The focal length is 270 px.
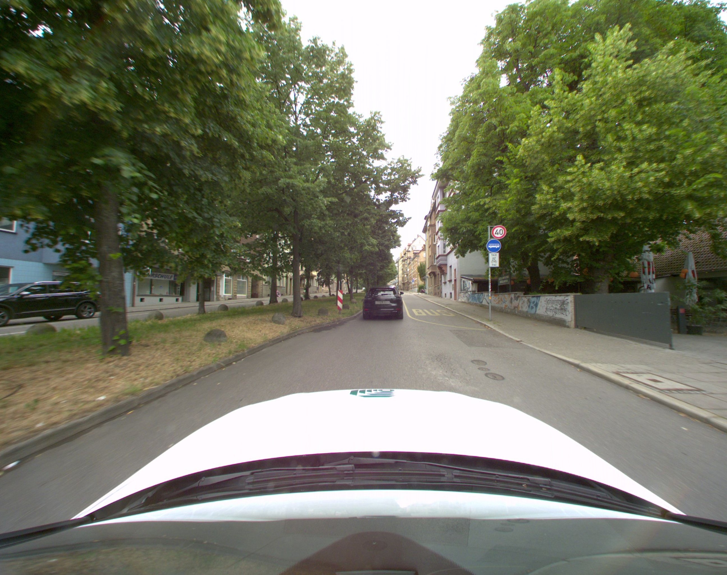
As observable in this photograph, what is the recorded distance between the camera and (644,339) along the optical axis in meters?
7.44

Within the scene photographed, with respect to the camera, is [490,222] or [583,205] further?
[490,222]

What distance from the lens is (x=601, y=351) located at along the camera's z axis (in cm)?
638

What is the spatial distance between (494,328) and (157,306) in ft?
75.5

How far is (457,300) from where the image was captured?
90.4ft

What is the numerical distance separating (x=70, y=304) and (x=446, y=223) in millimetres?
18216

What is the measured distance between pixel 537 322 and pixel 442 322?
3731mm

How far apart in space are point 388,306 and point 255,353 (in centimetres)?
684

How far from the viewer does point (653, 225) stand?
28.3 ft

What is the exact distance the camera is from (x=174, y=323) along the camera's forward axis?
29.3 ft

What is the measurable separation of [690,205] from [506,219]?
5.98 meters

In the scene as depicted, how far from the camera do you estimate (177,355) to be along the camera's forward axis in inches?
204

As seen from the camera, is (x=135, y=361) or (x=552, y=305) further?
(x=552, y=305)

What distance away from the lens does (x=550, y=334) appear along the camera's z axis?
8719 mm

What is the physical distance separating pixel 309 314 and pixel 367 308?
2.68 metres

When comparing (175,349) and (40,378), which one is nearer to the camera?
(40,378)

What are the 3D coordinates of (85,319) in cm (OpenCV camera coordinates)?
(-1269, 149, 1221)

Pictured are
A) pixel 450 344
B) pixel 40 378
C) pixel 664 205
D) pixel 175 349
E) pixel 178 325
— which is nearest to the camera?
pixel 40 378

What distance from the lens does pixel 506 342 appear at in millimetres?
7782

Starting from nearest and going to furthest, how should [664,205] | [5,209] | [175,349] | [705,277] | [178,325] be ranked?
[5,209] < [175,349] < [178,325] < [664,205] < [705,277]

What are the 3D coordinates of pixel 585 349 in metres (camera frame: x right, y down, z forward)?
(5.25, 1.53, 6.59)

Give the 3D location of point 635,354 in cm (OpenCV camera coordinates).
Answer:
(584, 148, 596)

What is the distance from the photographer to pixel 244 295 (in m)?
34.0
